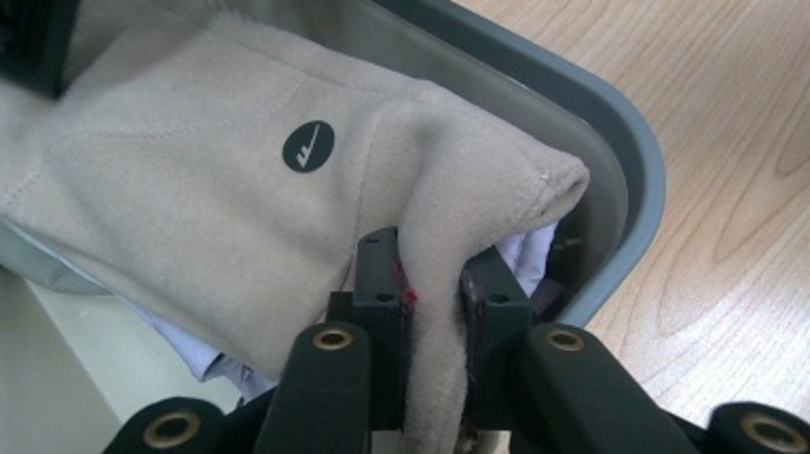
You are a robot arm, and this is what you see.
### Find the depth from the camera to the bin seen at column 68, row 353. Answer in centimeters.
It's 20.6 centimeters away.

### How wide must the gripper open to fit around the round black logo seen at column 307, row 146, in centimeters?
Around 1.7 centimeters, I'd say.

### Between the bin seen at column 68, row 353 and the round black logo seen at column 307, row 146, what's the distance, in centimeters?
Best guess: 15.6 centimeters.

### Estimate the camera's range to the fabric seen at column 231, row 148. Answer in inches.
The camera is 6.0 inches from the fabric seen at column 231, row 148.

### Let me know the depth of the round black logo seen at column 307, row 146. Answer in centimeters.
Approximately 14.3 centimeters.

